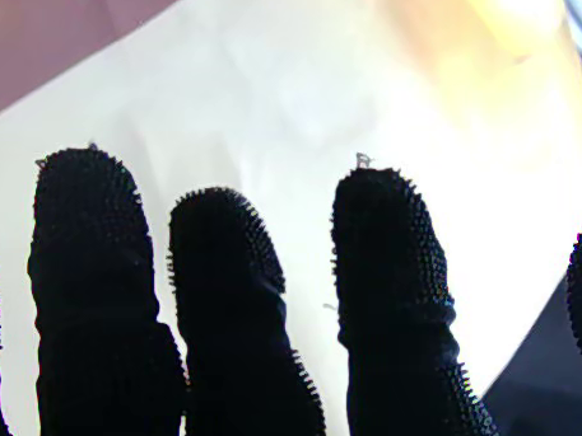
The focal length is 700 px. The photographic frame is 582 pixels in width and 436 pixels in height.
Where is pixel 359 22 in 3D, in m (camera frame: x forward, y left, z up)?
(1.001, -0.098, 0.274)

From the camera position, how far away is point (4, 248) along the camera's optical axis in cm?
78.9

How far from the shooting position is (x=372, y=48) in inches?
40.17

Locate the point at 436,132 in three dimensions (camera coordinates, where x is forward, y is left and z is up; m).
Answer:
(1.114, -0.232, 0.134)

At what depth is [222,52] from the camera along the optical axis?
894 millimetres

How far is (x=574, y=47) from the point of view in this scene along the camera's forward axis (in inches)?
50.52

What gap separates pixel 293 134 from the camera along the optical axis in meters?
0.973

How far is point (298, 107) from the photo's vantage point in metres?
0.968

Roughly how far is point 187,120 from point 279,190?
165 mm

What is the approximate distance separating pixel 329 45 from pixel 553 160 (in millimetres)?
542

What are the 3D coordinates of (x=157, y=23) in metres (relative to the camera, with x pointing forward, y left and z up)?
(0.841, 0.155, 0.226)

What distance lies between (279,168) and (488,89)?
421 millimetres

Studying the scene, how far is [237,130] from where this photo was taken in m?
0.928

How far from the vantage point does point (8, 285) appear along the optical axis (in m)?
0.790

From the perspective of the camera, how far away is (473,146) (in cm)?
116.0

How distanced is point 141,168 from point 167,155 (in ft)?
0.118
